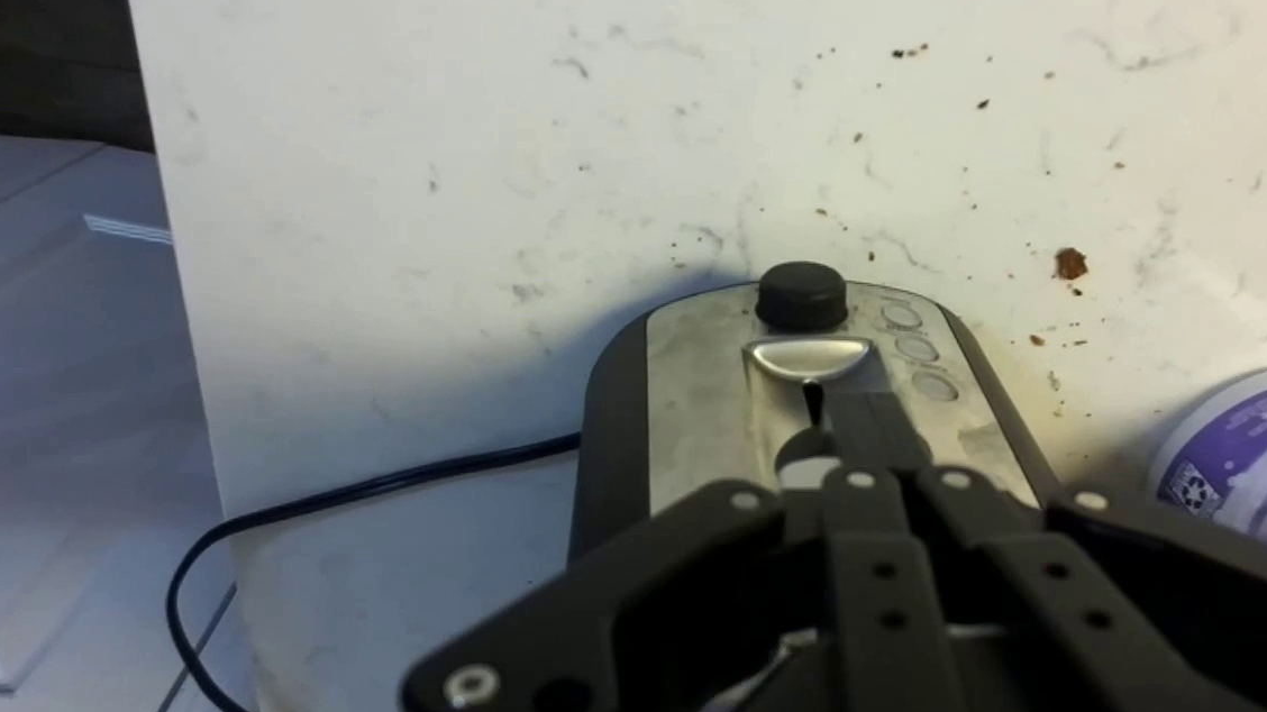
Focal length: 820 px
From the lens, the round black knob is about 25.3 cm away.
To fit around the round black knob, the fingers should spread 2.8 cm.
